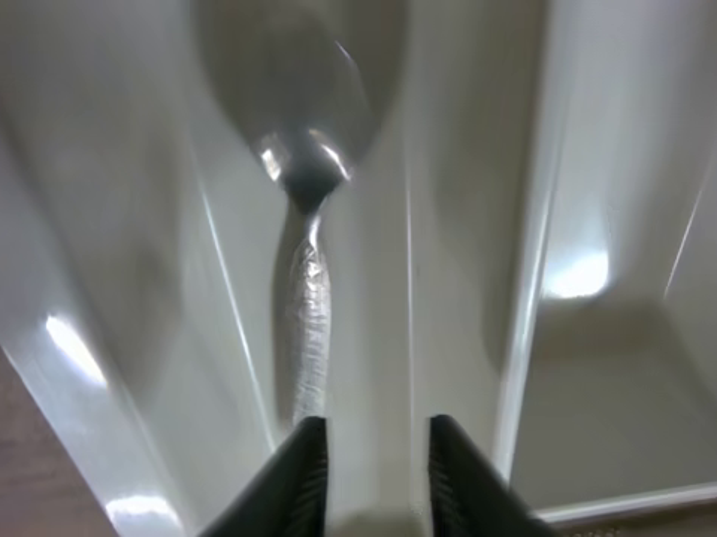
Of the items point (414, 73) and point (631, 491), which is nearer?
point (414, 73)

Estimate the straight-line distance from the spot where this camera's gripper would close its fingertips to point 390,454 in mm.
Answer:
92

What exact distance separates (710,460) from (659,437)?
1.4cm

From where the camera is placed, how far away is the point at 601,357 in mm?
156

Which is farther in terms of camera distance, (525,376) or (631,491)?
(525,376)

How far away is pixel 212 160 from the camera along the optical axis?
4.61 inches

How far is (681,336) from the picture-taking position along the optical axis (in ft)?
0.45

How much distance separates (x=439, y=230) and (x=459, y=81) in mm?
39

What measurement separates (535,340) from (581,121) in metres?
0.07

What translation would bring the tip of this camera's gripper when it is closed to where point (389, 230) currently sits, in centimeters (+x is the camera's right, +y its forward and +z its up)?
(0.5, 3.6, 4.4)

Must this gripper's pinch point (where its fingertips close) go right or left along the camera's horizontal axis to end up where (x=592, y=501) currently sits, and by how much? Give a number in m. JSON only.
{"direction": "right", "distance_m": 0.061}

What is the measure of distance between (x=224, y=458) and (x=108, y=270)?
3.22 inches

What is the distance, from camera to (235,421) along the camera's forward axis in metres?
0.17

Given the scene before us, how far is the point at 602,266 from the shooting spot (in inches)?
5.58

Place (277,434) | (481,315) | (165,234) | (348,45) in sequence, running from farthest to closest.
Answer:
(277,434) → (481,315) → (165,234) → (348,45)

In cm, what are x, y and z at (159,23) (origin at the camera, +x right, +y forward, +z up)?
(-4.1, 10.1, 5.0)

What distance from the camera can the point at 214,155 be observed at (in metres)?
0.12

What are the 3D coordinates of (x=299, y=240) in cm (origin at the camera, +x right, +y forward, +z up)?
(-1.6, 13.0, 0.7)

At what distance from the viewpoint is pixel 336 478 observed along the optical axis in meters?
0.19

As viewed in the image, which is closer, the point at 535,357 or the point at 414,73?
the point at 414,73

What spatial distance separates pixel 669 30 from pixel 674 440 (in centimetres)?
11.2

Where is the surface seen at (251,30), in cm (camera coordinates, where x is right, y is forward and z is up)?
(-2.2, 10.2, 5.0)

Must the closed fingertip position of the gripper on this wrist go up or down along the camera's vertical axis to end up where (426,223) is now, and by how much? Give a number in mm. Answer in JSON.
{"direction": "up", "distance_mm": 46}

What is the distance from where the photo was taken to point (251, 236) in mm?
129

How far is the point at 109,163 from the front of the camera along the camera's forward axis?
0.384 ft

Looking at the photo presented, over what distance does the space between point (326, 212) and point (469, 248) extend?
42 millimetres

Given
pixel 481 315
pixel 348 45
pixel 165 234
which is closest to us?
pixel 348 45
